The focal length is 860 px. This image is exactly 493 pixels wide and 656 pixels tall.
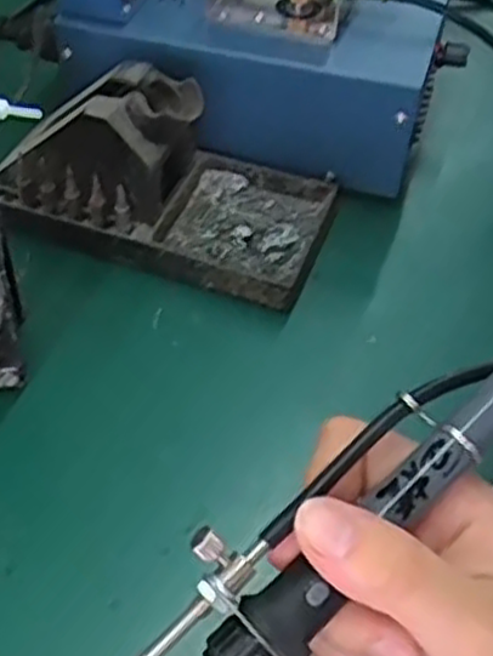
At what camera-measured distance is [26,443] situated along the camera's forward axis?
0.33 metres

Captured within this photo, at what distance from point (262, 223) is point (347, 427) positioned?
0.18 metres

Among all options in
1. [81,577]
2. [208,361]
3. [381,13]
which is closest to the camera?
[81,577]

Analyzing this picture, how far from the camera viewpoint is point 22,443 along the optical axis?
0.33m

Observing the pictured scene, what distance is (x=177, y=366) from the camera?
361 millimetres

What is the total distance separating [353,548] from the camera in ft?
0.71

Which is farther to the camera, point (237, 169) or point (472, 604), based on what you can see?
point (237, 169)

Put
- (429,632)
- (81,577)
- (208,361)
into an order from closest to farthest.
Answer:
(429,632)
(81,577)
(208,361)

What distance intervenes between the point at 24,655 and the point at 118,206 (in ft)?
0.62

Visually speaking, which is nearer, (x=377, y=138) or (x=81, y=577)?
(x=81, y=577)

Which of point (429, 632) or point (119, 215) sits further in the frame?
point (119, 215)

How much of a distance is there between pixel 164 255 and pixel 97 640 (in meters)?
0.17

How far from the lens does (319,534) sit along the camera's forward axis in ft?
0.72

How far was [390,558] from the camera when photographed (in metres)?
0.22

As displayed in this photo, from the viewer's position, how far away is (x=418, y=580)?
0.710ft

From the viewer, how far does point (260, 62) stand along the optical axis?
38.9 centimetres

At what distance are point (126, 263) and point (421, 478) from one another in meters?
0.20

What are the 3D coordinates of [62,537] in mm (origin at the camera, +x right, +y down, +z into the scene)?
(-65, 75, 304)

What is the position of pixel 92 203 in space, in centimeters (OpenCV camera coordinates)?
(-7.0, -5.7, 38.2)

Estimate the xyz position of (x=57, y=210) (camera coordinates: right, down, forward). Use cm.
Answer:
(-8.8, -5.5, 39.2)

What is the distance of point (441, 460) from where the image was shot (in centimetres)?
23.3

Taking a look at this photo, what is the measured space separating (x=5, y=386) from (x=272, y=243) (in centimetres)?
14.1

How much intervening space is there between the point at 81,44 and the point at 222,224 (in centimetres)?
11.2
